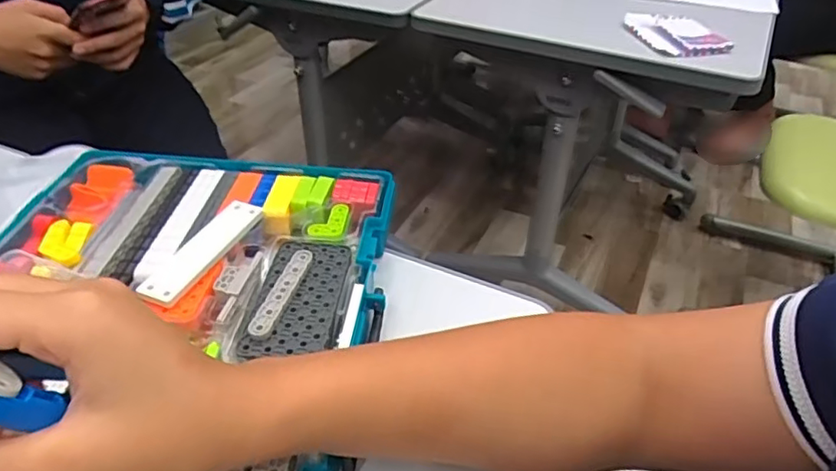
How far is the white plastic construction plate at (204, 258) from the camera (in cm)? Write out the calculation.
Edge pixels: (149, 301), (253, 204)
Real size ≈ 9.5 cm
Apparent size = √((253 - 149)² + (301 - 204)²) = 142 px
Focal length ≈ 580 px
Distance from the camera = focal length × real size / apparent size = 580 × 9.5 / 142 = 38.8 cm
